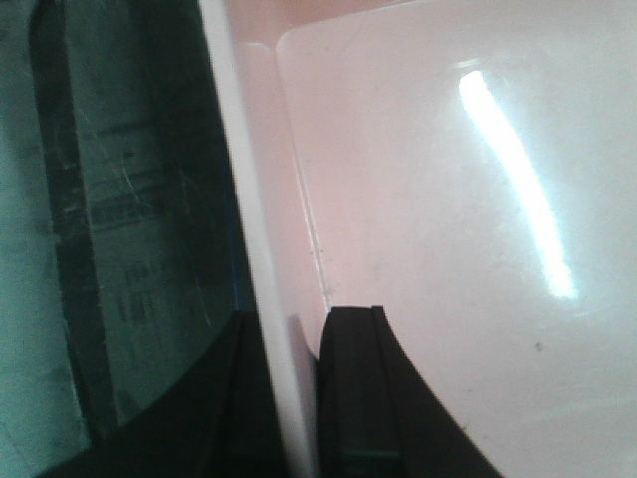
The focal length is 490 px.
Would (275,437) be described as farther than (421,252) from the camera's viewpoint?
No

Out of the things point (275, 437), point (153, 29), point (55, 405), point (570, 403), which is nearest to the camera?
point (275, 437)

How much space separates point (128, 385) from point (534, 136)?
7.23 inches

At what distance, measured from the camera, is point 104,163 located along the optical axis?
0.685ft

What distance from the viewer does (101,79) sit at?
0.707 ft

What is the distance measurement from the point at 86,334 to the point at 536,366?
171 mm

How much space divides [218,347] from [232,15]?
74 millimetres

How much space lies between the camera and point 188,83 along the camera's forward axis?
0.696 feet

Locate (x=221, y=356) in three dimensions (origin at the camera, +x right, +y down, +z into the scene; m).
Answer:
(-0.016, 0.025, 0.088)

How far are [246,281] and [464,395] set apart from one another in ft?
0.303

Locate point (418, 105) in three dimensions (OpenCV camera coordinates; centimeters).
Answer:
(4.3, -4.4, 19.2)

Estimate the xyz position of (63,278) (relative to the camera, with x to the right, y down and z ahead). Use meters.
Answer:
(-0.100, 0.025, 0.202)

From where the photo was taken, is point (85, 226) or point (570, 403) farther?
point (85, 226)

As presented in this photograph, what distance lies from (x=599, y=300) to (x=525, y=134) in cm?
6.6

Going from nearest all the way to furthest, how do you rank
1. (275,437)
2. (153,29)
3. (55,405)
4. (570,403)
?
1. (275,437)
2. (570,403)
3. (55,405)
4. (153,29)

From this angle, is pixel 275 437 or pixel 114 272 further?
pixel 114 272

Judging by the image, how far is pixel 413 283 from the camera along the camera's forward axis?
0.599ft

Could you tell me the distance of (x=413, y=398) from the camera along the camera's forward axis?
7.8 cm

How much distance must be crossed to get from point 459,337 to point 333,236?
0.058 meters

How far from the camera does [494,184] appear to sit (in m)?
0.186

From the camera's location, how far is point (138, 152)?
208mm

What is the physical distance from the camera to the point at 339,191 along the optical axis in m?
0.190

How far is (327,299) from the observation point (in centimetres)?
18.6
